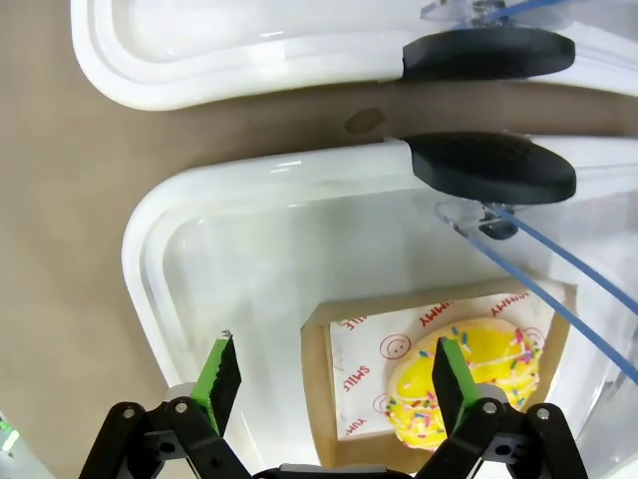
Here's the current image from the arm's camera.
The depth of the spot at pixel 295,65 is 5 inches.
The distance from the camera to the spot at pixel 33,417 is 9 inches.
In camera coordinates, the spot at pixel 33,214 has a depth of 6 inches.
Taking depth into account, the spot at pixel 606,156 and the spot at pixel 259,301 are 8 inches apart.
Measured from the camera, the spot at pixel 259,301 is 7 inches away.
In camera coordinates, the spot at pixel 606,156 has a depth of 6 inches.
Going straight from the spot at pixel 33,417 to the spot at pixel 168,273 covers 10 inches.
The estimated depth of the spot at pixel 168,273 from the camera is 6 inches.
